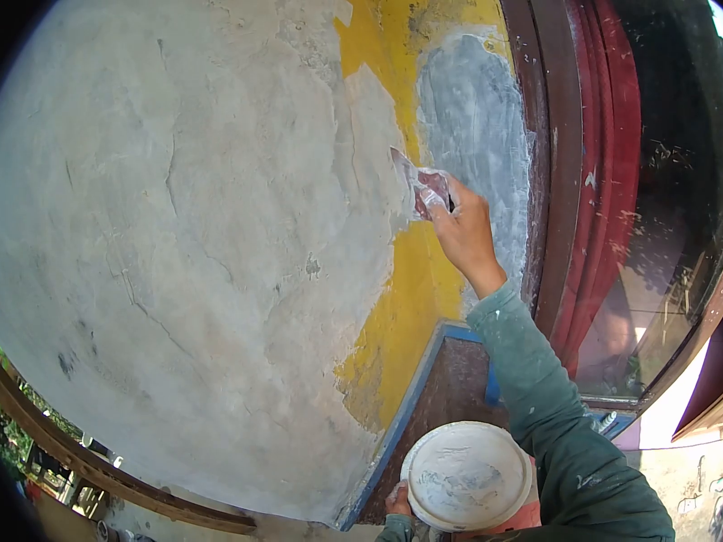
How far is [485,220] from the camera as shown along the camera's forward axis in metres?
0.30

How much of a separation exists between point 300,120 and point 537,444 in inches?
18.64

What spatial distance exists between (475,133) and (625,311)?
205.9cm

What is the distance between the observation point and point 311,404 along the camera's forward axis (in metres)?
0.34

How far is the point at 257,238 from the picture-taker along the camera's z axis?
25.5 cm

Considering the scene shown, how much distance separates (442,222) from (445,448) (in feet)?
1.77

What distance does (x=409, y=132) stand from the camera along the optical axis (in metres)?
0.49

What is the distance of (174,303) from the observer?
18.3cm

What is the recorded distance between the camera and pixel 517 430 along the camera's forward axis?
295 millimetres

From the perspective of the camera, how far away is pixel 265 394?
0.890 ft

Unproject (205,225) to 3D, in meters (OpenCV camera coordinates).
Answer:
(-0.130, -0.038, 0.203)

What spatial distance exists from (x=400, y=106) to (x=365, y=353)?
45.1 centimetres

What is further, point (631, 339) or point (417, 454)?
point (631, 339)

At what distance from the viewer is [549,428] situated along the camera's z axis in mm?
238

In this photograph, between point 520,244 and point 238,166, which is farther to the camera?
point 520,244

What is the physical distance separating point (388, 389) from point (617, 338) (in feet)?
5.83

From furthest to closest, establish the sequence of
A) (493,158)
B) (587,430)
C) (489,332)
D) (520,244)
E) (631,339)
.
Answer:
(631,339), (520,244), (493,158), (489,332), (587,430)

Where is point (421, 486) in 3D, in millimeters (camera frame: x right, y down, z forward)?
(119, 468, 461)

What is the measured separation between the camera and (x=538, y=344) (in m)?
0.28

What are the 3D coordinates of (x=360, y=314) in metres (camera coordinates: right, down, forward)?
(-0.001, 0.066, 0.425)

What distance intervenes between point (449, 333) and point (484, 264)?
55.4cm

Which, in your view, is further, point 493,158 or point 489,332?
point 493,158

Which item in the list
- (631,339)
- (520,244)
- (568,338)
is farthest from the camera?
(631,339)
